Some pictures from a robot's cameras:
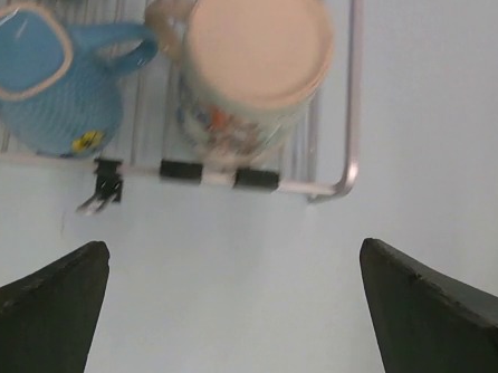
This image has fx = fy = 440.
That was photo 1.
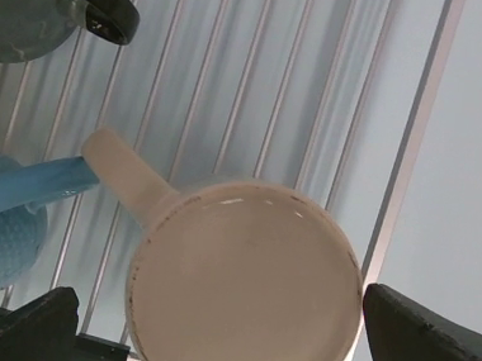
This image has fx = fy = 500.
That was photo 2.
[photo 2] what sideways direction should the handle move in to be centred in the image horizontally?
right

